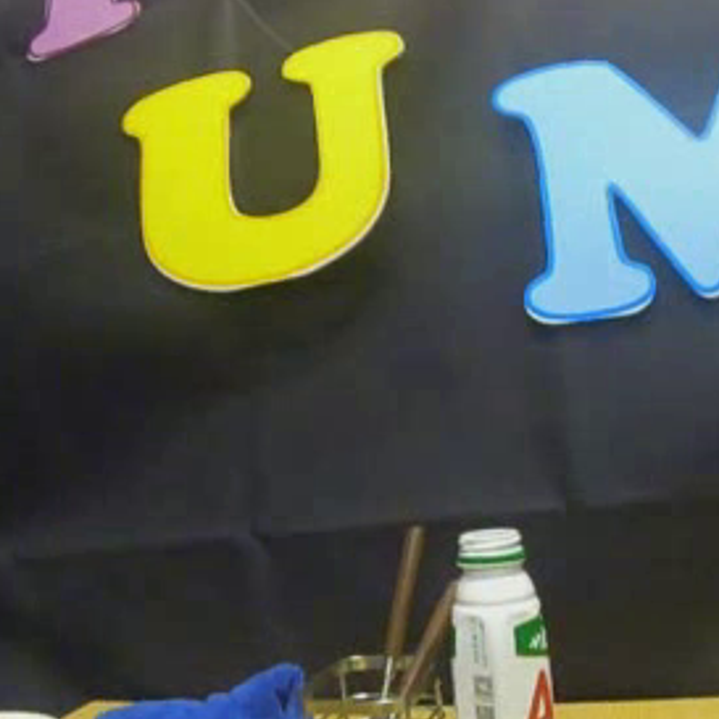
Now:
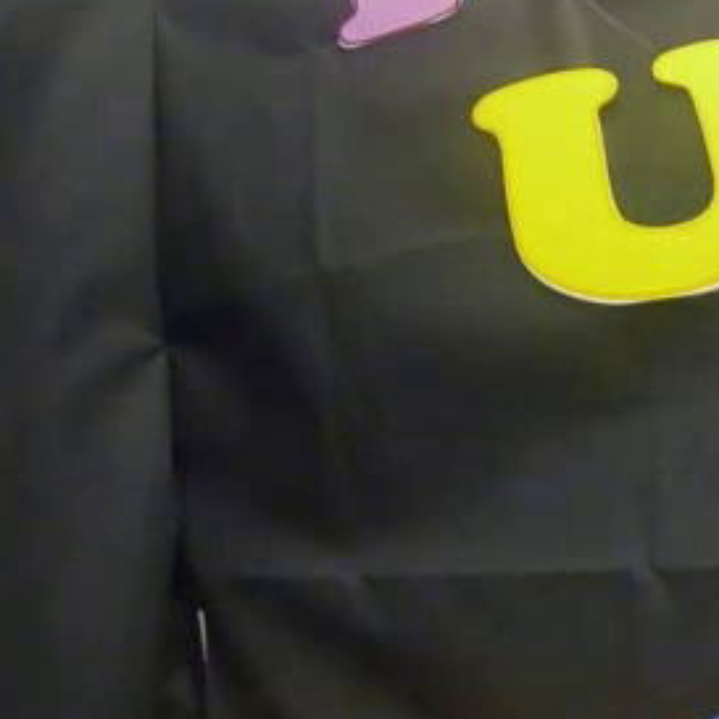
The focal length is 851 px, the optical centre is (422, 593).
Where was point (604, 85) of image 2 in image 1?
[238, 85]
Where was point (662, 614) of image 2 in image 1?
[264, 579]
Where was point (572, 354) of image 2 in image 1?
[193, 338]
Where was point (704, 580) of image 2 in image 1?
[299, 545]
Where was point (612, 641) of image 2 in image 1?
[223, 606]
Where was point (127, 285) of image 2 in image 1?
out of view
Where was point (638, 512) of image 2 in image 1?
[238, 484]
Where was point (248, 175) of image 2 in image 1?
out of view
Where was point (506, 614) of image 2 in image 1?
[132, 585]
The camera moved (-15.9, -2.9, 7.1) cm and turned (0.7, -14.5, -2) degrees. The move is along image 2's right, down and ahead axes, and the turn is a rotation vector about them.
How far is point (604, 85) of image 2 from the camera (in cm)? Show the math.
In image 1: (238, 85)
Lens distortion: too large to triangulate
Estimated depth ≈ 65.7 cm
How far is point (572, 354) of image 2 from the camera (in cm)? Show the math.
In image 1: (193, 338)
Lens distortion: too large to triangulate
Estimated depth ≈ 73.0 cm
